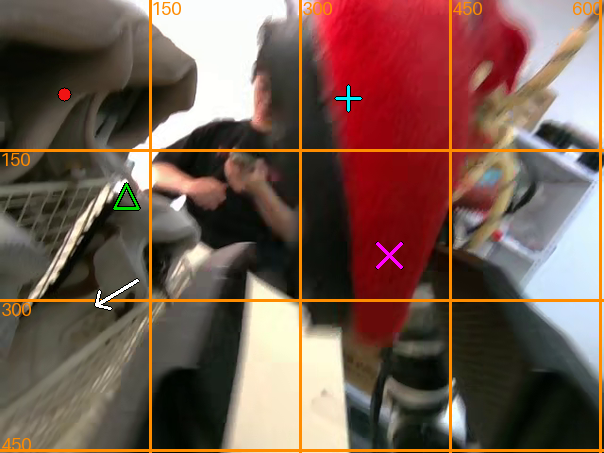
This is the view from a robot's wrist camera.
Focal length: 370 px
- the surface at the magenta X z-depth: 85 millimeters.
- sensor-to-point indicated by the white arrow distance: 226 millimeters.
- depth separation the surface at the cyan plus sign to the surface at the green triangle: 180 millimeters.
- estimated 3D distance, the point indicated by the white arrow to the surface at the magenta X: 208 millimeters.
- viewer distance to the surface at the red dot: 167 millimeters.
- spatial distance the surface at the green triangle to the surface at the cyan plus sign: 222 millimeters.
